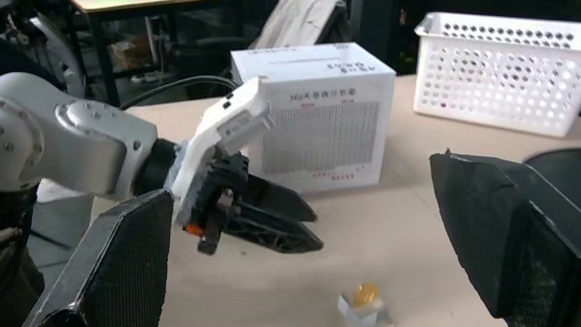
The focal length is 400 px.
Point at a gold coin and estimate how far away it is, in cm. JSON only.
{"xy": [367, 292], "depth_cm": 33.2}
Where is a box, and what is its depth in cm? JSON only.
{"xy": [329, 90], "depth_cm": 40.8}
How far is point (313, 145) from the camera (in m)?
0.436
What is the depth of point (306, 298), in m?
0.337
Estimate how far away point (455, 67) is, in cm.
57.8
